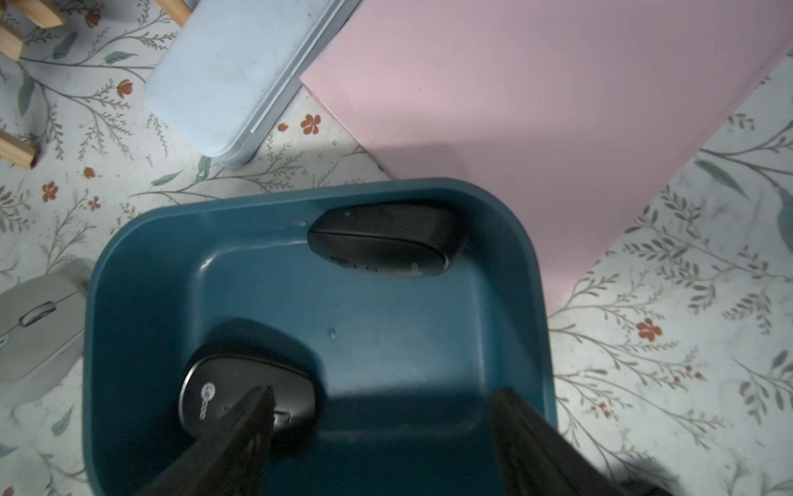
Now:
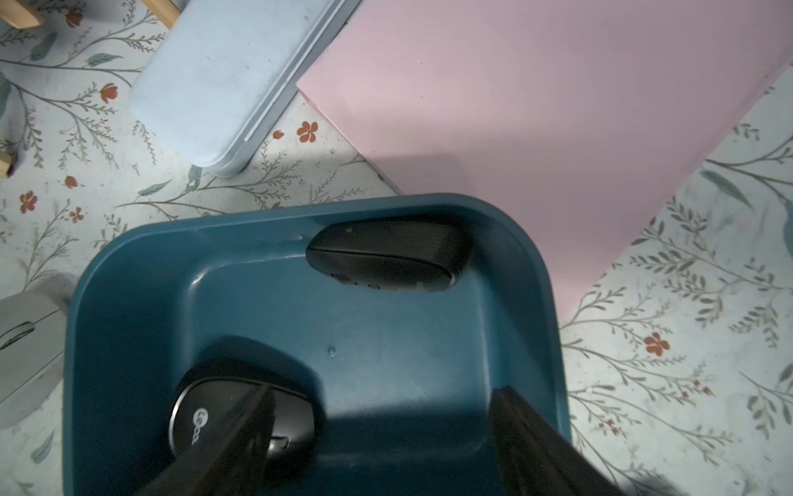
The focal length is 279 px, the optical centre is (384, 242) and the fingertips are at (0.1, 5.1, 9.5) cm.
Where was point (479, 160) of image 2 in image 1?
[476, 151]
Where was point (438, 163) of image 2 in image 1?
[435, 153]
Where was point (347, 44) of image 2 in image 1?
[348, 40]
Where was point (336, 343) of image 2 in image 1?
[336, 325]
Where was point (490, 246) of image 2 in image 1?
[483, 232]
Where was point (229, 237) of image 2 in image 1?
[236, 222]
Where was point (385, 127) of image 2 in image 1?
[385, 119]
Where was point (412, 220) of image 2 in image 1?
[407, 204]
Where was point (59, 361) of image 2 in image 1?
[78, 339]
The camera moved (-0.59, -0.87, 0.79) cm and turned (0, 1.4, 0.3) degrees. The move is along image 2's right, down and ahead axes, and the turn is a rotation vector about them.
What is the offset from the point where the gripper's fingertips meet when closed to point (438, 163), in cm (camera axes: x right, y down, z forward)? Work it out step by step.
In image 1: (435, 153)
Lens distortion: small
Without the rotation = (435, 153) rotated by (0, -1.4, -0.3) degrees = (428, 153)
Parallax in x = 428 - 438 = -10 px
Pixels from centre = 428 - 384 = 44 px
Depth = (focal length · move right - pixels from centre · move ahead) / parallax = (279 · (-0.59) - 44 · 0.79) / (-10) = (-164.61 - 34.76) / (-10) = -199.37 / (-10) = 19.9 cm
Right of the camera ≈ 3.9 cm
Down from the camera ≈ -5.3 cm
From the fingertips = (right, down, depth) - fingertips = (3.9, -5.3, 19.9) - (0.1, 5.1, 9.5) = (3.8, -10.4, 10.4) cm
Would the fingertips close on that exact spot? no
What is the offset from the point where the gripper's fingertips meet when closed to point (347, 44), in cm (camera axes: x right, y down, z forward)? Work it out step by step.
In image 1: (348, 40)
Lens distortion: small
Without the rotation = (348, 40) rotated by (0, -1.4, -0.3) degrees = (340, 40)
Parallax in x = 340 - 347 = -7 px, too small to triangulate
Depth by eye ≈ 19.5 cm
Right of the camera ≈ -2.6 cm
Down from the camera ≈ -12.9 cm
From the fingertips = (right, down, depth) - fingertips = (-2.6, -12.9, 19.5) - (0.1, 5.1, 9.5) = (-2.7, -18.0, 10.0) cm
Would the fingertips close on that exact spot? no
